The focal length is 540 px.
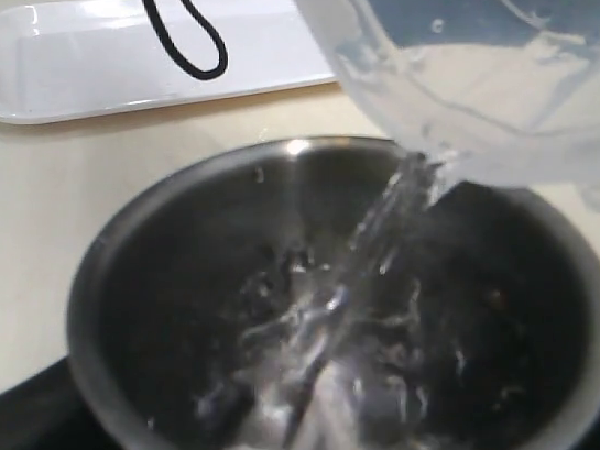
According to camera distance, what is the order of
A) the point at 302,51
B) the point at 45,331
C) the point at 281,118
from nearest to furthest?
the point at 45,331
the point at 281,118
the point at 302,51

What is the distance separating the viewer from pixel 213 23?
1.356 feet

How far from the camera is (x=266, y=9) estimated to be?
44.5 centimetres

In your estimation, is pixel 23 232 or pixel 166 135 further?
pixel 166 135

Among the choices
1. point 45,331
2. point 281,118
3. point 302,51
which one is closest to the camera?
point 45,331

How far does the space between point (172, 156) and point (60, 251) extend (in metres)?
0.07

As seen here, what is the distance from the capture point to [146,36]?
0.38 metres

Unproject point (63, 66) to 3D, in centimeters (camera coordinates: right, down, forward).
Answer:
(-14.5, -9.8, 33.6)

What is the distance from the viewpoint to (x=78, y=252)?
0.651 feet

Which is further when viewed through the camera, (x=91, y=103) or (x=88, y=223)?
(x=91, y=103)

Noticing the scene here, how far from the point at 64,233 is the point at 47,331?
4.8 centimetres

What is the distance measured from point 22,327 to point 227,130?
0.458ft

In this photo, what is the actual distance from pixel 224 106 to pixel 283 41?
117mm

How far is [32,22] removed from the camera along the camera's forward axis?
38.6cm

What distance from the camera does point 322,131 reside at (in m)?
0.28

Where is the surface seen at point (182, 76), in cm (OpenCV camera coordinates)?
(-7.2, -9.1, 33.2)

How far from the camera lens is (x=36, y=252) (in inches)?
7.78

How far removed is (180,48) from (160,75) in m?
0.05

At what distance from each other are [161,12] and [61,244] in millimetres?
278

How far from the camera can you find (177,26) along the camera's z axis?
15.82 inches

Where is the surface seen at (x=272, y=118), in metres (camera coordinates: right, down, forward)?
(-0.015, -0.057, 0.288)

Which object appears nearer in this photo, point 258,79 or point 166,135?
point 166,135

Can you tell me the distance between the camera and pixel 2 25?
1.211ft
